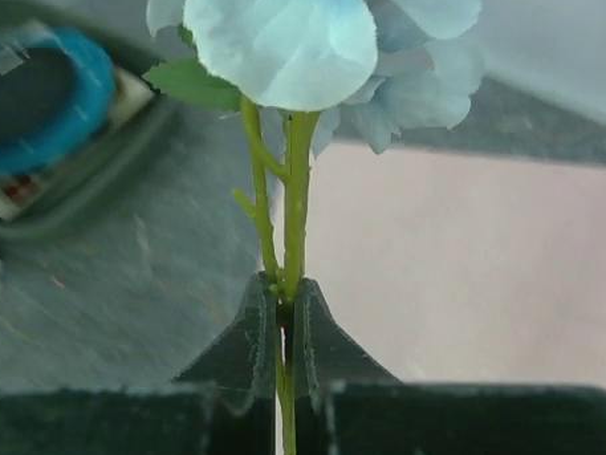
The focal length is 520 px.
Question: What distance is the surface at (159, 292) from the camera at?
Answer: Close to 47.7 centimetres.

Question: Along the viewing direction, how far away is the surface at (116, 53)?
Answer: 58.1 centimetres, roughly.

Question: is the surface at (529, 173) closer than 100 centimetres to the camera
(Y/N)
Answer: Y

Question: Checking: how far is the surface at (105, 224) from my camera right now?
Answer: Somewhere near 51.7 centimetres.

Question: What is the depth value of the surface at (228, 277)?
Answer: 48.1 centimetres.

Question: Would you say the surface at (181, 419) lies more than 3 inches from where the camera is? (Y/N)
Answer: N

